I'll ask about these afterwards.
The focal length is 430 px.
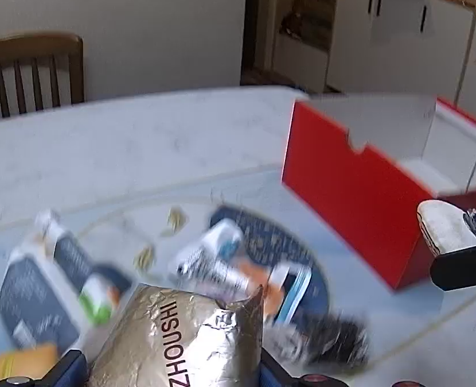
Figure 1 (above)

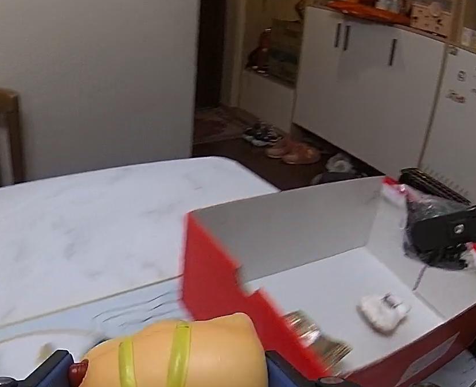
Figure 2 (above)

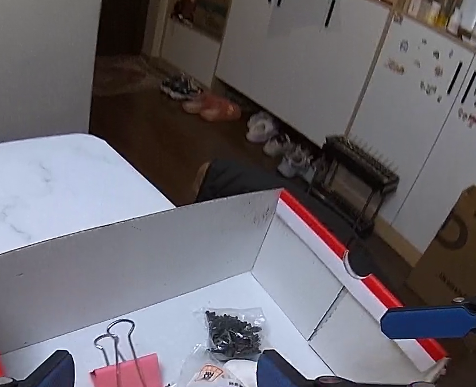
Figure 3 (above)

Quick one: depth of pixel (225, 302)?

408 mm

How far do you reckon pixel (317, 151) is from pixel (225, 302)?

1929 mm

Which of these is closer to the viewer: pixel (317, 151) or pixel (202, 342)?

pixel (202, 342)

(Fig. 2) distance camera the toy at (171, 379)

119 mm

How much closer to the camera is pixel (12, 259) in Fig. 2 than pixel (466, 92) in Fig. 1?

1505 mm

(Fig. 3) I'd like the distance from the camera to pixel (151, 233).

323 mm

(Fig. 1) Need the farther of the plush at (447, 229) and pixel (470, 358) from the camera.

pixel (470, 358)

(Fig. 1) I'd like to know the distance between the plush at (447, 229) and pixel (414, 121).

434 mm

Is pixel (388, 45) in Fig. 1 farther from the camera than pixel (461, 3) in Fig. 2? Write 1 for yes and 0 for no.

1

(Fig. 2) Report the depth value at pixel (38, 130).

1203 mm

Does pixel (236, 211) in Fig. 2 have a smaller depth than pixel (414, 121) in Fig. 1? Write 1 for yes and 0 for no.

1

